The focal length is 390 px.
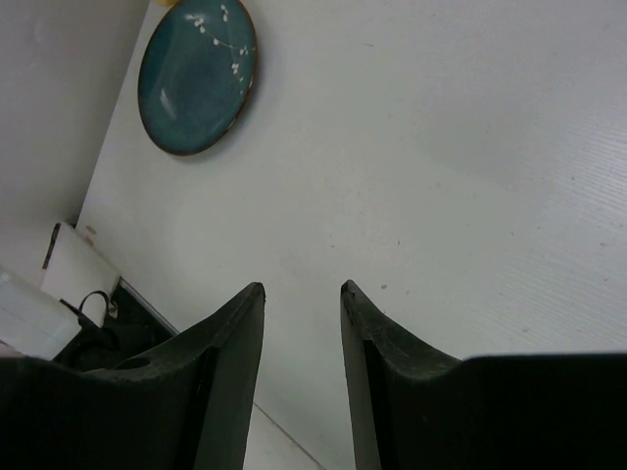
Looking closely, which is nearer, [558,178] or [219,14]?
[558,178]

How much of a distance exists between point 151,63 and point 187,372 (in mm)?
577

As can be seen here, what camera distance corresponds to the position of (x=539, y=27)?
12.75 inches

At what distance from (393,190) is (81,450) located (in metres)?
0.365

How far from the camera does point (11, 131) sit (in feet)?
1.843

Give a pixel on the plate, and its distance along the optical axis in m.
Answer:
(196,78), 0.515 m

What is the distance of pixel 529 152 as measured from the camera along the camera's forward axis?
0.324 meters

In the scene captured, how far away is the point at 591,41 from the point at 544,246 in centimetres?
16.7

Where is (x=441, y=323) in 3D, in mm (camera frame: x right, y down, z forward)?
(116, 79, 356)

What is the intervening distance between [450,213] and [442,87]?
0.120m

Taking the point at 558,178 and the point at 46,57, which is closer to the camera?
the point at 558,178

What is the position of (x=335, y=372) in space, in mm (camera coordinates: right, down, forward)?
(21, 142, 409)

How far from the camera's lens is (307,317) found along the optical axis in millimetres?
429

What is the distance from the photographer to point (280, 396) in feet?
1.451

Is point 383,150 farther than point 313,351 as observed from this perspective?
No

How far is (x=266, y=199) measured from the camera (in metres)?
0.462

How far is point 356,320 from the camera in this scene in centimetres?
10.2

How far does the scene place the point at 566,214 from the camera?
1.015 ft
